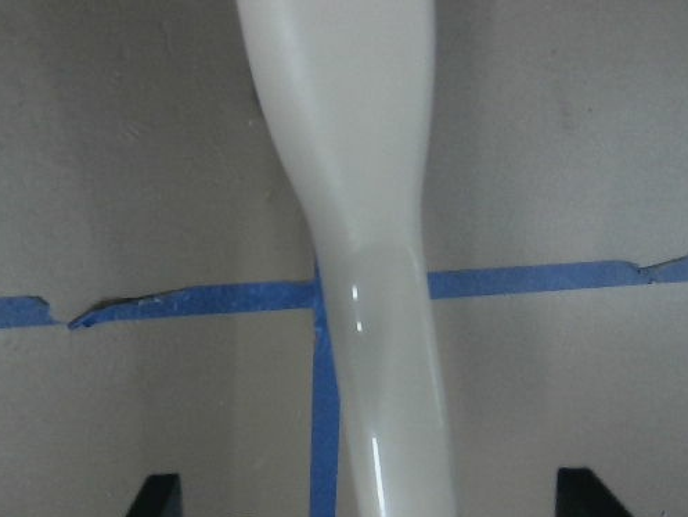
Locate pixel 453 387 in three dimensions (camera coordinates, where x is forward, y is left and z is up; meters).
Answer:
(0.227, -0.038, -0.045)

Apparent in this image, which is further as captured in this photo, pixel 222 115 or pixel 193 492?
pixel 193 492

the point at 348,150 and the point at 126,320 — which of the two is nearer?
the point at 348,150

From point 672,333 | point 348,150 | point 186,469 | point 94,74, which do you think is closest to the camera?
point 348,150

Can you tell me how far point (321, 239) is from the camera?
0.139m

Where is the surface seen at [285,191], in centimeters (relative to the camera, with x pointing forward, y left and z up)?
(18.6, 1.7, 1.9)

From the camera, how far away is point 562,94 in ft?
0.629

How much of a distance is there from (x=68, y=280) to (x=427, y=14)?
124 millimetres

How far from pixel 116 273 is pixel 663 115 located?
0.565 feet

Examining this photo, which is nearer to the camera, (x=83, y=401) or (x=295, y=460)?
(x=83, y=401)

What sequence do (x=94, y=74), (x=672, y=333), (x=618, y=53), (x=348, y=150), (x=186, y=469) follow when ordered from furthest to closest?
(x=672, y=333)
(x=186, y=469)
(x=618, y=53)
(x=94, y=74)
(x=348, y=150)

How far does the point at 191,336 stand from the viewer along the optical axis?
0.198 metres

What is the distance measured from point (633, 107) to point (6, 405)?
0.697 feet

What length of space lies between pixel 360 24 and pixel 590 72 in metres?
0.098

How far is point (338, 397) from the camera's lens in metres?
0.219

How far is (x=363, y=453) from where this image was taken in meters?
0.150

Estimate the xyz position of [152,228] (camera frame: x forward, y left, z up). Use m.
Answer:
(0.182, 0.055, 0.009)

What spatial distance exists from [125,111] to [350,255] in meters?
0.076

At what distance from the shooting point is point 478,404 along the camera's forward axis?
232mm

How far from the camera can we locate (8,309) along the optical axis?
0.597 ft

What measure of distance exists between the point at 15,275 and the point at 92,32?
0.071 m

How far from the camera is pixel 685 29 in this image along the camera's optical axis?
7.55 inches

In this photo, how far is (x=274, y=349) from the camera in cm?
20.6
